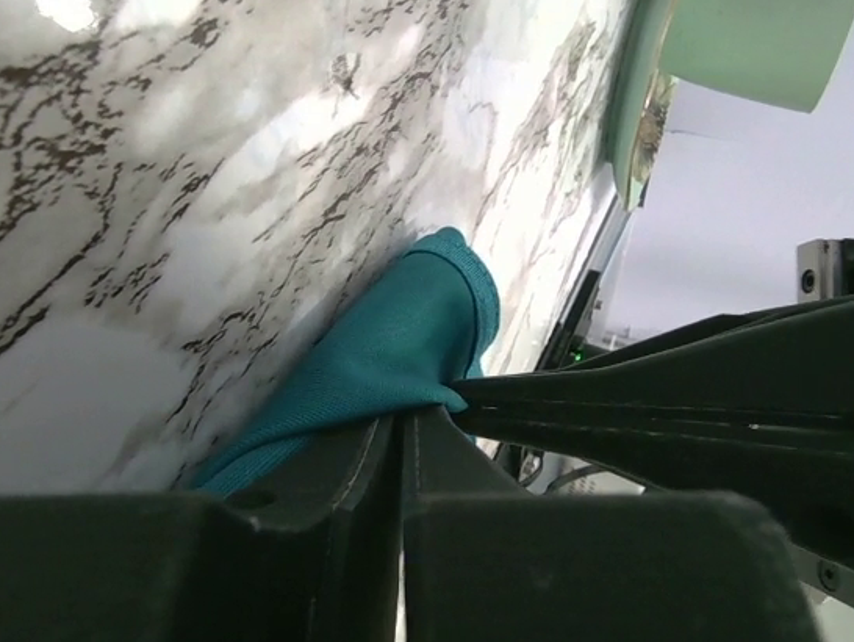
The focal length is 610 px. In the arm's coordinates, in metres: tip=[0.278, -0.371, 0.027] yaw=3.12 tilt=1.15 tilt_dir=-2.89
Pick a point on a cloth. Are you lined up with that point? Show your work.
Cloth: pixel (415, 335)
Where the gripper would land if lowered straight down: (363, 372)
Gap right in the picture: about -0.004 m
Gap up in the picture: about 0.021 m
Picture right, in the arm's axes = (cos(yaw), sin(yaw)) = (cos(3.12), sin(3.12)) = (-1.000, 0.022)
Picture up, in the arm's axes = (-sin(yaw), cos(yaw)) = (-0.022, -1.000)
Move = gap right * picture right + gap up * picture up = -0.004 * (-1.000, 0.022) + 0.021 * (-0.022, -1.000) = (0.004, -0.021) m
New position = tip + move = (0.278, -0.371) + (0.004, -0.021) = (0.282, -0.392) m
Length of the move = sqrt(0.004^2 + (-0.021)^2) = 0.021 m
Lined up (within 0.02 m)? 0.021 >= 0.02, so no
